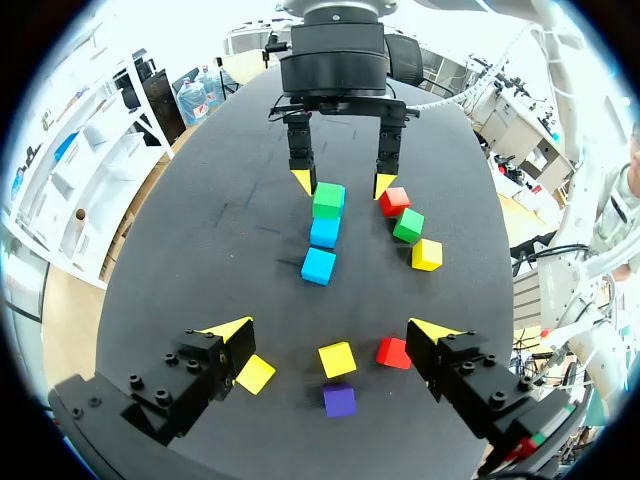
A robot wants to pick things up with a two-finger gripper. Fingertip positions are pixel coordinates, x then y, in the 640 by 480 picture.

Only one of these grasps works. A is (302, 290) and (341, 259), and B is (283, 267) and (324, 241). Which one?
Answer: A

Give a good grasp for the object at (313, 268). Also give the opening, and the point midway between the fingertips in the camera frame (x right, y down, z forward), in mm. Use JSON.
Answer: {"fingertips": [[296, 264], [339, 276]], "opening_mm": 52, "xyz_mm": [-14, 30, 244]}

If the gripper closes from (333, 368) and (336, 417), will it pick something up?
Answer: No

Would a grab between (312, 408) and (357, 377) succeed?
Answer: Yes

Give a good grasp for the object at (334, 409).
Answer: [[313, 400], [360, 392]]

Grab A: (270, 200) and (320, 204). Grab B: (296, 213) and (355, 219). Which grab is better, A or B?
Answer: B

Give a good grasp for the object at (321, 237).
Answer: [[303, 215], [348, 221]]

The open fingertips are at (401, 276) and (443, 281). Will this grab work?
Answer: No

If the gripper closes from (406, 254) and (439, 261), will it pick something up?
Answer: Yes

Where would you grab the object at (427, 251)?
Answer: [[398, 256], [446, 259]]

